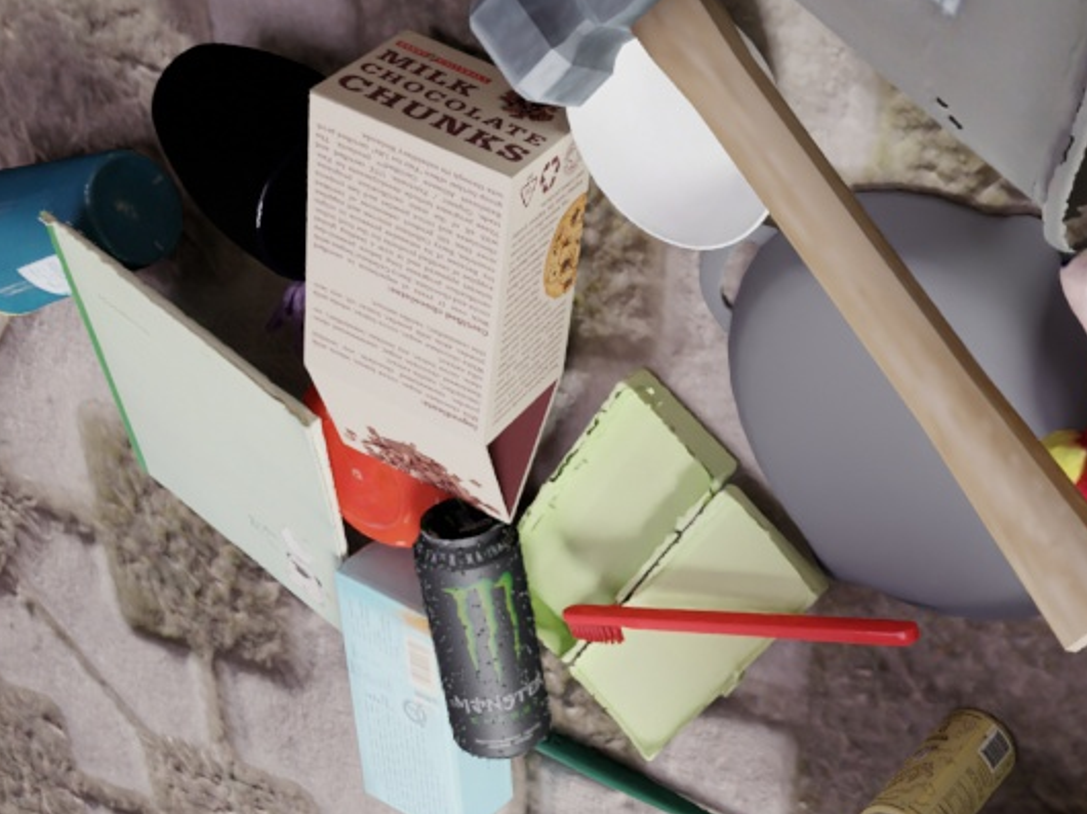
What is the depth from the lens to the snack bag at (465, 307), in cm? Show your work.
Edge pixels: (462, 52), (406, 472)
Real span parallel to the image plane ≈ 18.8 cm
Span in the image = √((462 - 406)² + (472 - 52)²) = 424 px
Focal length ≈ 1880 px
Distance from the camera = focal length · real span / span in the image = 1880 · 18.8 / 424 = 83.4 cm
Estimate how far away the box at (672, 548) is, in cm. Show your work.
Edge pixels: (561, 459), (746, 672)
Real span parallel to the image plane ≈ 13.6 cm
Span in the image = √((746 - 561)² + (672 - 459)²) = 282 px
Distance from the camera = focal length · real span / span in the image = 1880 · 13.6 / 282 = 90.7 cm
